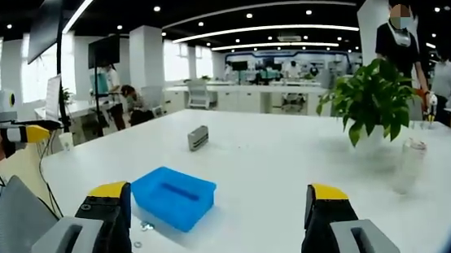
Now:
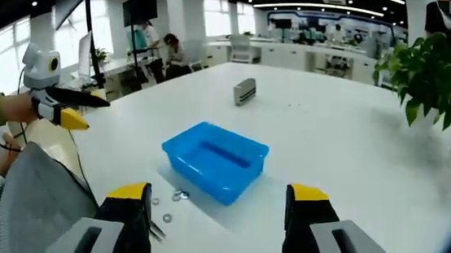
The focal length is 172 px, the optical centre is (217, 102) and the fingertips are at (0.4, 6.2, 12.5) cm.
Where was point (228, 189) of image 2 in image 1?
[185, 219]
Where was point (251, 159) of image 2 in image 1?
[203, 195]
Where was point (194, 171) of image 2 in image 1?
[157, 206]
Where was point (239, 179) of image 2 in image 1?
[194, 211]
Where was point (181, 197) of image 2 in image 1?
[147, 228]
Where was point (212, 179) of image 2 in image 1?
[172, 212]
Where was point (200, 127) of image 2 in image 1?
[159, 171]
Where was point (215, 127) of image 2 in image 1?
[171, 170]
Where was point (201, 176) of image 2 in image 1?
[162, 210]
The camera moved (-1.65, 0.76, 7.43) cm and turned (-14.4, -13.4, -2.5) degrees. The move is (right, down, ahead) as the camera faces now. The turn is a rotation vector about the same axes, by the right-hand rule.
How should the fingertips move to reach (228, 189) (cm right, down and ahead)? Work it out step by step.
Same point in image 1: (185, 219)
Lens distortion: too large to triangulate
Depth by eye ~ 21.0 cm
Right of the camera ~ 1.5 cm
Down from the camera ~ 11.6 cm
Offset = (right, down, depth) - fingertips = (1.5, 11.6, 21.0) - (0.4, 6.2, 12.5) = (1.1, 5.4, 8.5) cm
Between the fingers? no
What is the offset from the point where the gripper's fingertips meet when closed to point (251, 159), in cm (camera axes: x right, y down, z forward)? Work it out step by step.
Same point in image 1: (203, 195)
Lens distortion: too large to triangulate
Depth by eye ~ 30.5 cm
Right of the camera ~ 6.5 cm
Down from the camera ~ 10.6 cm
Offset = (right, down, depth) - fingertips = (6.5, 10.6, 30.5) - (0.4, 6.2, 12.5) = (6.1, 4.4, 18.0) cm
Between the fingers? no
